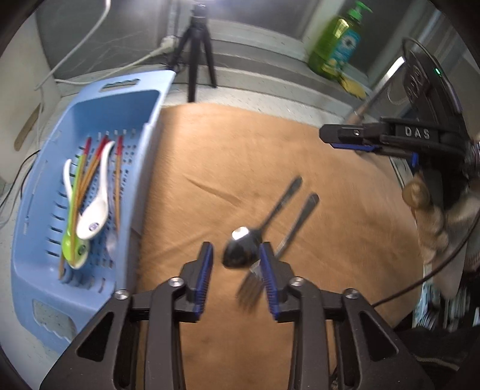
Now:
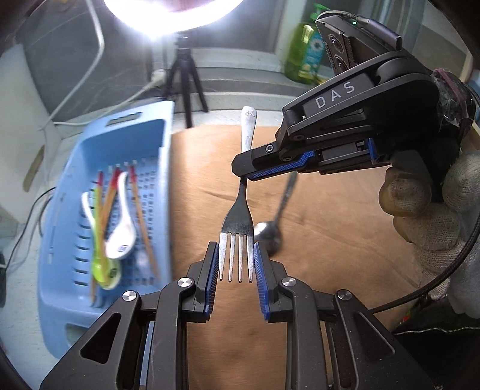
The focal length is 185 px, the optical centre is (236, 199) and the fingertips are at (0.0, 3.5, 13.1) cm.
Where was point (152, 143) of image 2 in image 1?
[143, 115]
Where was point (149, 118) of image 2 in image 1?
[145, 87]
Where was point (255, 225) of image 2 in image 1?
[236, 228]
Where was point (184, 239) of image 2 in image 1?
[155, 229]
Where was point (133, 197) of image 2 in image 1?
[115, 170]
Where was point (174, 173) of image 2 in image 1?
[159, 152]
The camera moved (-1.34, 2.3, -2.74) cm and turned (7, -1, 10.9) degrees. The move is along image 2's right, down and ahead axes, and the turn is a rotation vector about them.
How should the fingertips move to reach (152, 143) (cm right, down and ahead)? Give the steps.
Same point in image 1: (143, 115)
Lens distortion: too large to triangulate
Depth by eye ≈ 27.3 cm
Right of the camera ≈ -13.9 cm
Down from the camera ≈ -9.3 cm
From the fingertips = (right, down, depth) - fingertips = (-13.9, -9.3, 27.3) - (0.0, 3.5, 13.1) = (-13.9, -12.8, 14.2) cm
Between the fingers? no
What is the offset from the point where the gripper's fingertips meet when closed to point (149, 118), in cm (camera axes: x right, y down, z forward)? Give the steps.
Same point in image 1: (145, 87)
Lens distortion: too large to triangulate
Depth by eye ≈ 24.6 cm
Right of the camera ≈ -13.6 cm
Down from the camera ≈ -12.7 cm
From the fingertips = (right, down, depth) - fingertips = (-13.6, -12.7, 24.6) - (0.0, 3.5, 13.1) = (-13.6, -16.2, 11.5) cm
Between the fingers? no
